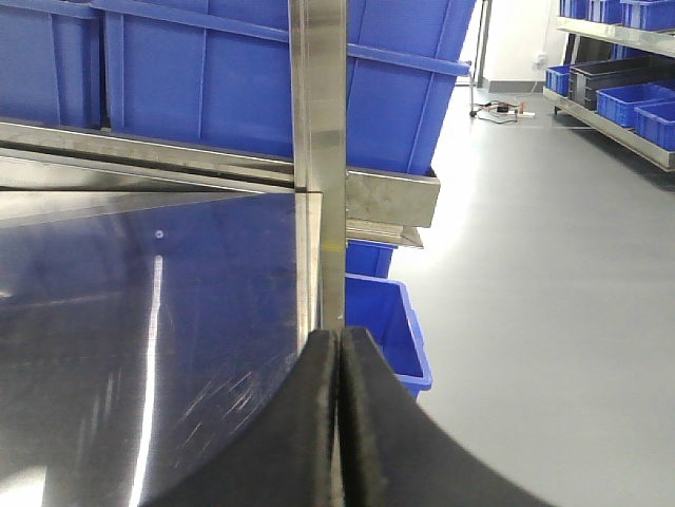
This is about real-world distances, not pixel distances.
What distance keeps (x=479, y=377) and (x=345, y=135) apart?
109.7cm

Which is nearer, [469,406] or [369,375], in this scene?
[369,375]

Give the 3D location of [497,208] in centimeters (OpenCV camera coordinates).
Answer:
(79.7, -13.8, 260.4)

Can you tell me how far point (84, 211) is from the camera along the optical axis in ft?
1.909

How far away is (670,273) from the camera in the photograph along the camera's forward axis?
6.701ft

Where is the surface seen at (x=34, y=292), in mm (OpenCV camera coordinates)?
(-248, 46, 430)

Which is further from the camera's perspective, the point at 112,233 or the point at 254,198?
the point at 254,198

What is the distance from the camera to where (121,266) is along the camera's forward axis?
18.53 inches

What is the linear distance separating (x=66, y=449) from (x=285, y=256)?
248 millimetres

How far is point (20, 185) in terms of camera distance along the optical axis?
2.141ft

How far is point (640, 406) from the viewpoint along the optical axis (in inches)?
55.11

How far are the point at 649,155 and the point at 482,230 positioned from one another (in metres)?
1.305

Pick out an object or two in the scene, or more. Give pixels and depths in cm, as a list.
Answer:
- upright steel post [319,158]: 63.2 cm
- smaller blue bin [385,318]: 128.1 cm

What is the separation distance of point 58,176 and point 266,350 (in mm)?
439

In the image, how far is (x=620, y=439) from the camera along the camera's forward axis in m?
1.292

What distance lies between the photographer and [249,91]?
2.244ft

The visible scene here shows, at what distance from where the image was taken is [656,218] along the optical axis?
252.2 cm

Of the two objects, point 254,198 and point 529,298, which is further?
point 529,298
